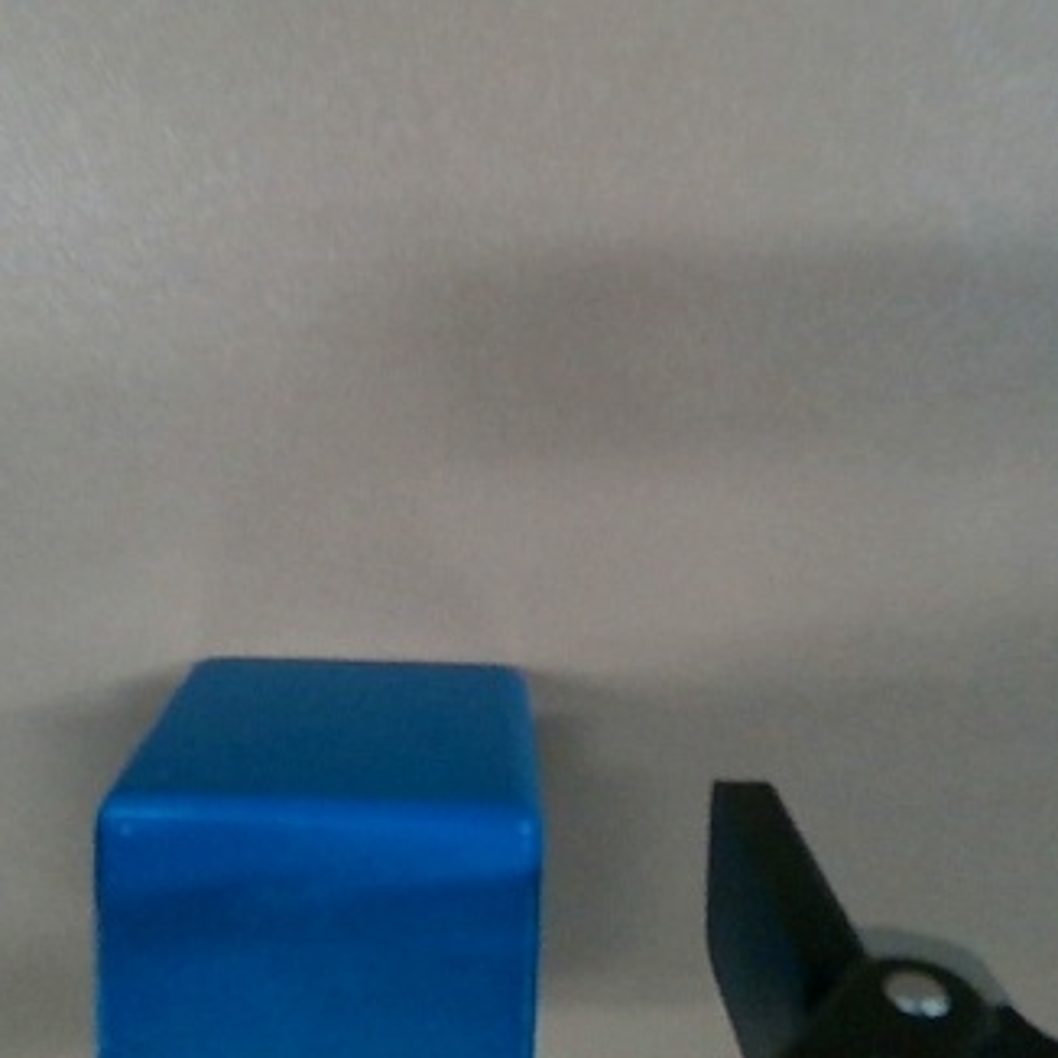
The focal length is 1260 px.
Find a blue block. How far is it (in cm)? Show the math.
Position in the image: (322, 829)
Opposite edges: (98, 894), (537, 894)
Apparent span = 537 − 98 = 439 px
Actual span ≈ 4.7 cm
Distance from the camera = focal length × actual span ÷ apparent span = 1260 × 4.7 ÷ 439 = 13.5 cm
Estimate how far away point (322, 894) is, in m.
0.135
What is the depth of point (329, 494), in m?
0.180
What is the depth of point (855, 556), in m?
0.180
